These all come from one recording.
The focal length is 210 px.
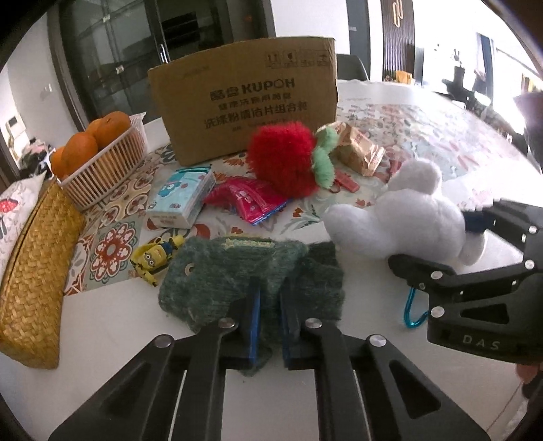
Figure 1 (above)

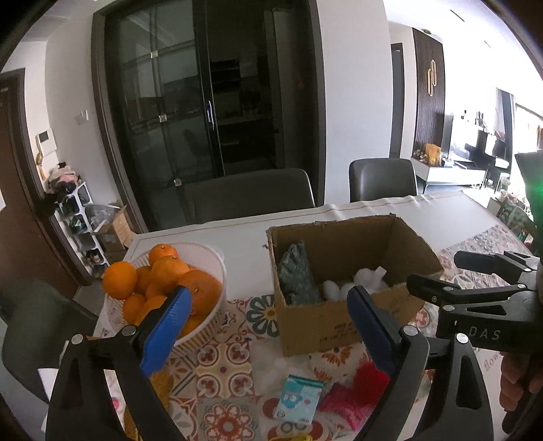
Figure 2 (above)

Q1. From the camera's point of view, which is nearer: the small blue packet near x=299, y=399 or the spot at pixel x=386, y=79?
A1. small blue packet near x=299, y=399

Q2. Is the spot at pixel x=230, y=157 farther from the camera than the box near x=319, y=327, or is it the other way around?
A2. spot at pixel x=230, y=157

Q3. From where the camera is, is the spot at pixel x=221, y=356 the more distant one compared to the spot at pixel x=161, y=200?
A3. no

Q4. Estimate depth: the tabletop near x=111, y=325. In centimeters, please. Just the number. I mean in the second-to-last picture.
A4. 13.7

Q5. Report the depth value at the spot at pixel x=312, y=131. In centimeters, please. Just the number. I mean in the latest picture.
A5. 139.1

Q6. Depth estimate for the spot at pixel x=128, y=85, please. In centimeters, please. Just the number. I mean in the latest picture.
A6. 93.3

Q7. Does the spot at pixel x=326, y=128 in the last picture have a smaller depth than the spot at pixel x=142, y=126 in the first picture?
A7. no

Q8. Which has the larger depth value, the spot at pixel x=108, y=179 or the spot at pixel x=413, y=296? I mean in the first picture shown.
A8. spot at pixel x=108, y=179

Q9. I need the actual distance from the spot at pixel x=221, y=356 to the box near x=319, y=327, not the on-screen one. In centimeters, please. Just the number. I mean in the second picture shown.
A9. 18.0

